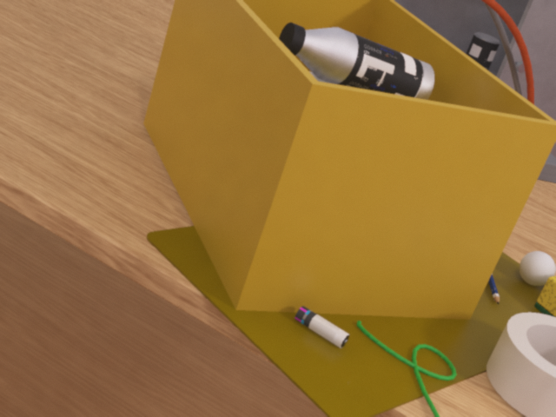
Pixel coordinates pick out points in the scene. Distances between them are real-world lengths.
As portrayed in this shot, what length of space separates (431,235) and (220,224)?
0.198 metres

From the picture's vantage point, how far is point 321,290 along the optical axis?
816 mm

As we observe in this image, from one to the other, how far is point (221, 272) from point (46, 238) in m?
1.435

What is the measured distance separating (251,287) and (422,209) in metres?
0.170

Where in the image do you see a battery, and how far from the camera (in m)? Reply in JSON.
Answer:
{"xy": [321, 327], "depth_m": 0.790}

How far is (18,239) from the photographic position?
213.2 centimetres

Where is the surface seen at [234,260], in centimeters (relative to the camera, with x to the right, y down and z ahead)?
(-4.0, 4.7, 80.7)

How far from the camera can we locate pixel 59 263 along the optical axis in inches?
82.45

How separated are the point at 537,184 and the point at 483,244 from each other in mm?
528

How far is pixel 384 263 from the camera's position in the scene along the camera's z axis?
82.6 cm

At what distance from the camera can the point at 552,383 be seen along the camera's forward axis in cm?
76.4

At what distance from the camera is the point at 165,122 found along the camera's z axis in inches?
40.05

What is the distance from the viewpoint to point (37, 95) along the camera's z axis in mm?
1077

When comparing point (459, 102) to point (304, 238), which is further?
point (459, 102)

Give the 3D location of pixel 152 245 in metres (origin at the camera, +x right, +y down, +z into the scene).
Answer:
(-0.120, 0.035, 0.852)

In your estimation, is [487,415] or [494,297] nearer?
[487,415]

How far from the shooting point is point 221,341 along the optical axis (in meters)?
2.016

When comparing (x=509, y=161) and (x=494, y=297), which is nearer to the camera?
(x=509, y=161)
